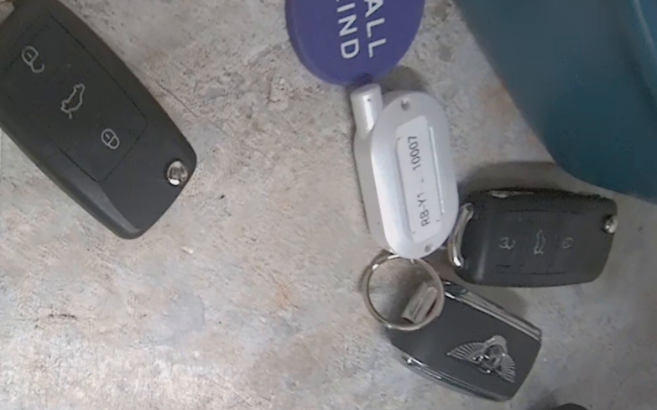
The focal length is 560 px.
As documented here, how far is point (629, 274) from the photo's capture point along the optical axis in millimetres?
298

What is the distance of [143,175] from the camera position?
0.143 meters

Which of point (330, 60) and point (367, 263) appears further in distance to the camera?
point (367, 263)

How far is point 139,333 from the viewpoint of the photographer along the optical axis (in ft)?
0.562

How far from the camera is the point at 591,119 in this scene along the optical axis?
19.9cm

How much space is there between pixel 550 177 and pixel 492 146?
3.3 cm

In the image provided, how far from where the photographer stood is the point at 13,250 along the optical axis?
14.2 cm

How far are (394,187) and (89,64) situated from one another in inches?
4.22

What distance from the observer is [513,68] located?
205 millimetres

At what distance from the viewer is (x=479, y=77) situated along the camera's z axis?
224 mm

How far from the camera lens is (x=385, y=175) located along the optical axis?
0.197m

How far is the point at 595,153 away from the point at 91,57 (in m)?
0.160

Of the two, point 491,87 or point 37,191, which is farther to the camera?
point 491,87

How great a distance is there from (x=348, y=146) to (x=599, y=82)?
6.5 cm

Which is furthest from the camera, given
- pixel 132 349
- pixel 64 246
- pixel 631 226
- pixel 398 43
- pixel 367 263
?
pixel 631 226

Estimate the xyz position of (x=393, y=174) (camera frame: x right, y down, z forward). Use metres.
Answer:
(0.017, -0.009, 0.198)

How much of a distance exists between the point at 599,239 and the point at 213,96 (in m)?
0.160

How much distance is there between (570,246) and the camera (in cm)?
24.7

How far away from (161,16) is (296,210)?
7.4 centimetres

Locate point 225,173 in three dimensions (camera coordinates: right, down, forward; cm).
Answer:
(-3.2, -0.9, 17.5)

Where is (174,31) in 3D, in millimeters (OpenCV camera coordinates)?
(-43, -46, 155)

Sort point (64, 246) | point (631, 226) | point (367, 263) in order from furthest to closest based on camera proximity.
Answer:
point (631, 226) → point (367, 263) → point (64, 246)
